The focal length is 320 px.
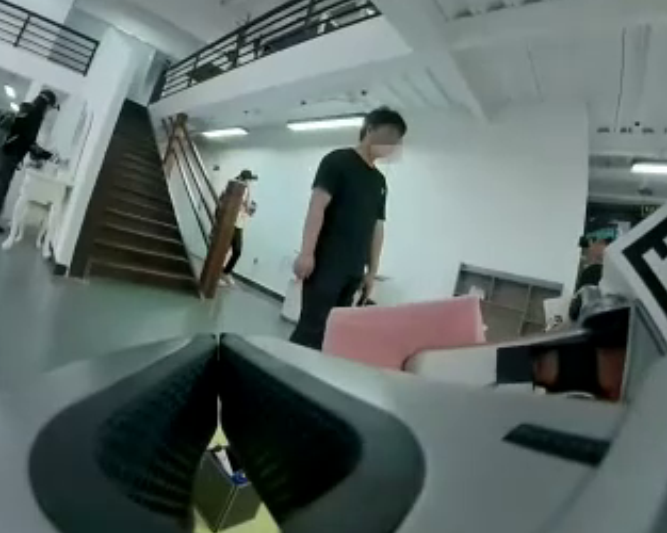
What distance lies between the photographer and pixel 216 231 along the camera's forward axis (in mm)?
3012

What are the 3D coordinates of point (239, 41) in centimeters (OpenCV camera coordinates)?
(-109.2, -301.4, 354.9)

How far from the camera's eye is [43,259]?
1.974m

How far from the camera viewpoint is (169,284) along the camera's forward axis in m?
2.781

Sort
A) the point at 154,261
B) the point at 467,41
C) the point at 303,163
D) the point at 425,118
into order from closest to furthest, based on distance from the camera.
the point at 467,41 → the point at 154,261 → the point at 425,118 → the point at 303,163

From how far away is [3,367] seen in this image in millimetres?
855

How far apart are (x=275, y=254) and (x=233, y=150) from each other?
191.2 centimetres

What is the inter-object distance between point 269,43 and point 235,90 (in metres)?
0.725

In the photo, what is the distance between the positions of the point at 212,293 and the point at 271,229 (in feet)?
4.408

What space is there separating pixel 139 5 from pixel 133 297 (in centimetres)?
509.1

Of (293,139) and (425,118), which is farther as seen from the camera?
(293,139)

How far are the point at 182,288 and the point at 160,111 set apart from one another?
3.322 meters

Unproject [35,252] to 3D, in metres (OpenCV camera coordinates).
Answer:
(-2.451, 0.036, 1.993)

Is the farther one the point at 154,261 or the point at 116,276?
the point at 154,261

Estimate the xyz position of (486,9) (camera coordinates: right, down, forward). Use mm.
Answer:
(1141, -1538, 1745)

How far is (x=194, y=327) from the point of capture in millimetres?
2220

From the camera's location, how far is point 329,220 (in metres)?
1.537

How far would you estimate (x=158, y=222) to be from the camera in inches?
122.09

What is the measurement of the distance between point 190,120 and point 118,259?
2819mm

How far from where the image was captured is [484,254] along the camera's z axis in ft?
9.723

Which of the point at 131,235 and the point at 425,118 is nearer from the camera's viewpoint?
the point at 131,235

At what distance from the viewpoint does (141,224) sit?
9.472 ft

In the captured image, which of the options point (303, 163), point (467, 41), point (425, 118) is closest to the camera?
point (467, 41)
